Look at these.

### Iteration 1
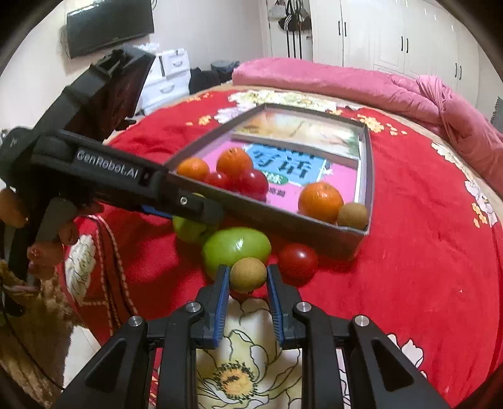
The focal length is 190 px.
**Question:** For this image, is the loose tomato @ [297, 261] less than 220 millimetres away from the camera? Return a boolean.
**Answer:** true

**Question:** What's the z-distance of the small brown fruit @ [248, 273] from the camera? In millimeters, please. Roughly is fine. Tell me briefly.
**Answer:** Roughly 111 millimetres from the viewpoint.

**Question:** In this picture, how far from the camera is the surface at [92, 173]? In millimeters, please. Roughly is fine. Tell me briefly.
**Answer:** Depth: 64 millimetres.


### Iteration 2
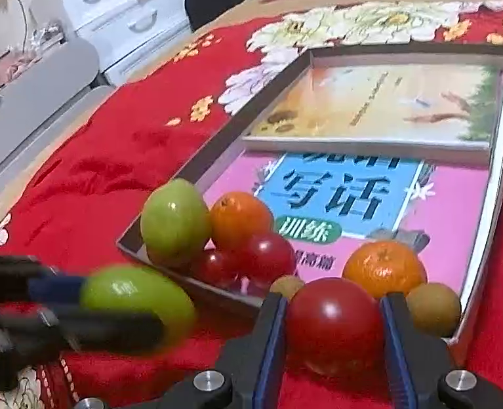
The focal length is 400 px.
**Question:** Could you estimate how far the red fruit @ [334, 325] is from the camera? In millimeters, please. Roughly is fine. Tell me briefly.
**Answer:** 103 millimetres or so.

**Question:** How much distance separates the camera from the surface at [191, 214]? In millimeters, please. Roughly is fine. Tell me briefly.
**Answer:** About 218 millimetres from the camera.

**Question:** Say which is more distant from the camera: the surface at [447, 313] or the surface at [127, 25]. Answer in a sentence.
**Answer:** The surface at [127, 25], it's more distant.

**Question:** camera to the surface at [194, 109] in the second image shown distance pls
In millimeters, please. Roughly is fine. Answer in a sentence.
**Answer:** The camera is 457 millimetres from the surface at [194, 109] in the second image shown.

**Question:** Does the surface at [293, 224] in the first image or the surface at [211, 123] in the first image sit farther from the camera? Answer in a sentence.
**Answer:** The surface at [211, 123] in the first image is further away.

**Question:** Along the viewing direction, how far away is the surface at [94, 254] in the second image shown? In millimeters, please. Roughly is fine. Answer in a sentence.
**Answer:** It's roughly 328 millimetres from the lens.

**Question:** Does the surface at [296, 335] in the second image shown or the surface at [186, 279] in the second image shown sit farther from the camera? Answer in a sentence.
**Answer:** I think the surface at [186, 279] in the second image shown.

